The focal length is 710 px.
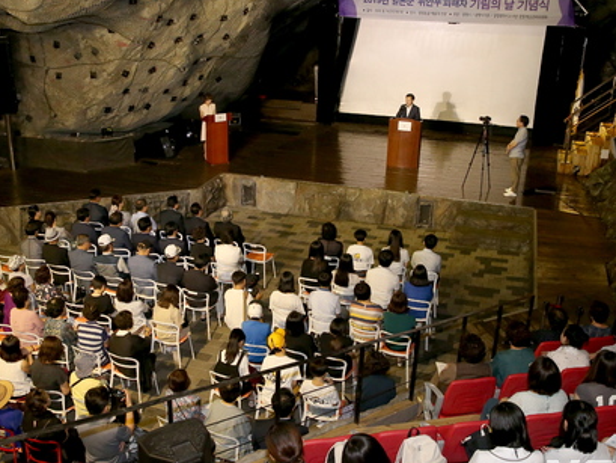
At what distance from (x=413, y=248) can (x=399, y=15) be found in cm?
579

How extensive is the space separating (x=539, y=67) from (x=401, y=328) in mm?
9774

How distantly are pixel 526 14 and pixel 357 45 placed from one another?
375 centimetres

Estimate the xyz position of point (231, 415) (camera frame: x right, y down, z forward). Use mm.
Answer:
(-513, 1224, 4747)

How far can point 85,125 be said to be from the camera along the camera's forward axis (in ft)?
39.9

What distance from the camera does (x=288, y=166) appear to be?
12445mm

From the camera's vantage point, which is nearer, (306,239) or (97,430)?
(97,430)

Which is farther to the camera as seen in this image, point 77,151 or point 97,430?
point 77,151

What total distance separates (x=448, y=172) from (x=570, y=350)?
7.40 m

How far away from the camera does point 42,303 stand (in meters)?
7.20

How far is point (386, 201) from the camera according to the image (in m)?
11.3

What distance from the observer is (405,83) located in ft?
50.2

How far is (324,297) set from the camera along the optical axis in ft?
21.9

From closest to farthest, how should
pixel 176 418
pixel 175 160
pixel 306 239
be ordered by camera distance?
pixel 176 418
pixel 306 239
pixel 175 160

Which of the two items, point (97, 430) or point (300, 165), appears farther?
point (300, 165)

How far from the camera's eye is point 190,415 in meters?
4.96

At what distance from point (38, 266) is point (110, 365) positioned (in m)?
2.53

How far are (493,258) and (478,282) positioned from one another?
3.25 ft

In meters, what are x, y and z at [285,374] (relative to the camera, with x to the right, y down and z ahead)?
(-0.18, 1.10, 5.50)

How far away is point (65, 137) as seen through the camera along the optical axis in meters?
12.2

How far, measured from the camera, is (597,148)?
39.2 feet

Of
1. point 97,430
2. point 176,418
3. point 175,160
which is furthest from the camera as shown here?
point 175,160

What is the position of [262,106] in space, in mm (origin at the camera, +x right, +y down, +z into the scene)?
(-1041, -2873, 16372)
